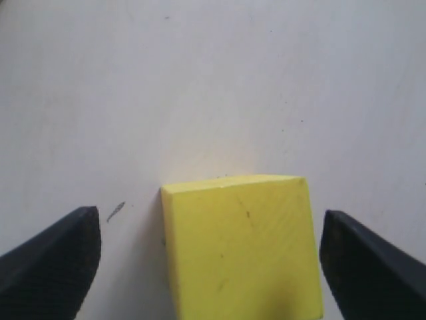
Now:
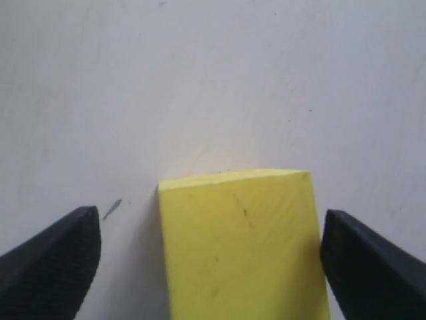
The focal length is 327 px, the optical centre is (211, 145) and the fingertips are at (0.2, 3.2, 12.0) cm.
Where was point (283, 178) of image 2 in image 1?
[282, 183]
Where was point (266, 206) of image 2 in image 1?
[267, 209]
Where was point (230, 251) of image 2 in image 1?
[234, 249]
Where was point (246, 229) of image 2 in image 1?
[249, 229]
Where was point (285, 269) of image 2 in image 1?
[284, 267]
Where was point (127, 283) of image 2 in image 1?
[129, 282]
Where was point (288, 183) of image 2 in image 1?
[286, 188]
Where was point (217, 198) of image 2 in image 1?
[223, 200]
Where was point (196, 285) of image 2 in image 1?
[203, 280]
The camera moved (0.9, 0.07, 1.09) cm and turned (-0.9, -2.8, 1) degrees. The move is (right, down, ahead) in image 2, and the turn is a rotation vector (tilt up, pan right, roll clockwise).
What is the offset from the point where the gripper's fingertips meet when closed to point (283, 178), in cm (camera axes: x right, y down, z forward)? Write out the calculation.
Match in image 1: (282, 183)
Lens distortion: small
Corrected for the turn = (282, 183) rotated by (0.9, 2.8, -1) degrees = (299, 177)
Shift in x = 299 - 283 = 16 px
Pixels from centre = 299 - 211 = 88 px
Depth = (focal length × move right - pixels from centre × move ahead) / shift = (327 × 0.9 - 88 × 1.09) / 16 = (294.3 - 95.92) / 16 = 198.38 / 16 = 12.4 cm
Right of the camera = (x - centre x) × depth / focal length = (283 - 211) × 12.4 / 327 = 2.7 cm
Down from the camera = (y - centre y) × depth / focal length = (178 - 145) × 12.4 / 327 = 1.3 cm
Offset = (right, down, depth) - fingertips = (2.7, 1.3, 12.4) - (0.2, 3.2, 12.0) = (2.5, -1.9, 0.4) cm
Between the fingers? maybe
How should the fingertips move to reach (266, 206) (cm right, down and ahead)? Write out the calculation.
Match in image 1: (267, 209)
Lens distortion: small
Corrected for the turn = (267, 209) rotated by (0.9, 2.8, -1) degrees = (284, 203)
Shift in x = 284 - 266 = 18 px
Pixels from centre = 284 - 211 = 73 px
Depth = (focal length × move right - pixels from centre × move ahead) / shift = (327 × 0.9 - 73 × 1.09) / 18 = (294.3 - 79.57) / 18 = 214.73 / 18 = 11.9 cm
Right of the camera = (x - centre x) × depth / focal length = (266 - 211) × 11.9 / 327 = 2.0 cm
Down from the camera = (y - centre y) × depth / focal length = (206 - 145) × 11.9 / 327 = 2.2 cm
Offset = (right, down, depth) - fingertips = (2.0, 2.2, 11.9) - (0.2, 3.2, 12.0) = (1.8, -1.0, -0.1) cm
Between the fingers? yes
